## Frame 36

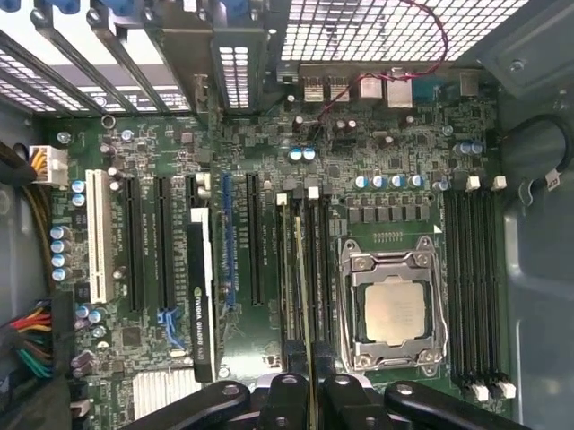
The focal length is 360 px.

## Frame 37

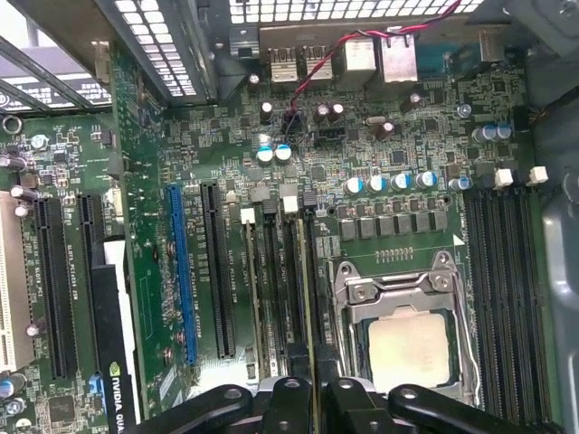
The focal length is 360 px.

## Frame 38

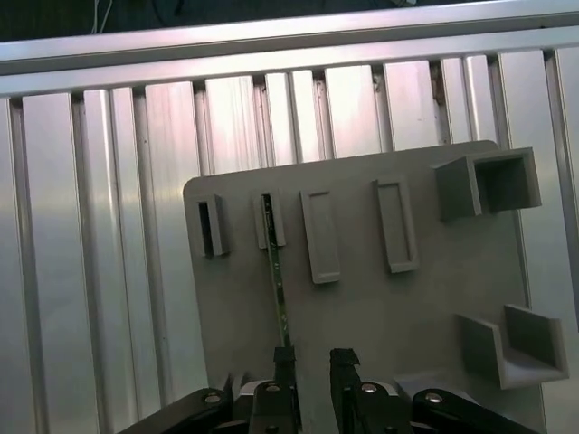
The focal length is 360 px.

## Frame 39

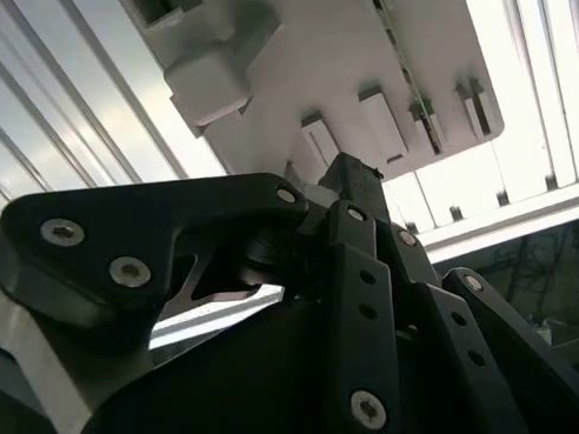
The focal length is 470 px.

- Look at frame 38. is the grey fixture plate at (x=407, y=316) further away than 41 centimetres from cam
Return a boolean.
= False
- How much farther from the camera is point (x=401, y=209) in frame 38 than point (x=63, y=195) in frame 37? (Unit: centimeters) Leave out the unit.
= 3.6
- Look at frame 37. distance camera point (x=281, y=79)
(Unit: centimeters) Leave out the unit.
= 17.8
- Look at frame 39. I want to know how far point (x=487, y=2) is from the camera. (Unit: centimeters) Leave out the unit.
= 29.7
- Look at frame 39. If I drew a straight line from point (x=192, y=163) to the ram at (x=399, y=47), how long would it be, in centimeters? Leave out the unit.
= 18.7
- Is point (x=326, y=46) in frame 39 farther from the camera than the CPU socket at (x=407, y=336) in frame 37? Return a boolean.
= True
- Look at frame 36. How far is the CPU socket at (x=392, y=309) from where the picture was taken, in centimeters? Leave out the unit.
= 24.9
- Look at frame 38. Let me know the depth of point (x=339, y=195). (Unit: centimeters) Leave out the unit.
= 22.5
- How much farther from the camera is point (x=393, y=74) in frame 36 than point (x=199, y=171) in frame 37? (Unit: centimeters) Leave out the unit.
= 3.9
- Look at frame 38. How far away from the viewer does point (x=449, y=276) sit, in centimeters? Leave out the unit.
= 22.6
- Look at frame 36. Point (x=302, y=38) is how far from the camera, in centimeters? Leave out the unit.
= 18.8
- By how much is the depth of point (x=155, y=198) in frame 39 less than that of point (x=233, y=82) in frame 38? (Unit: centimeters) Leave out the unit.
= 14.2
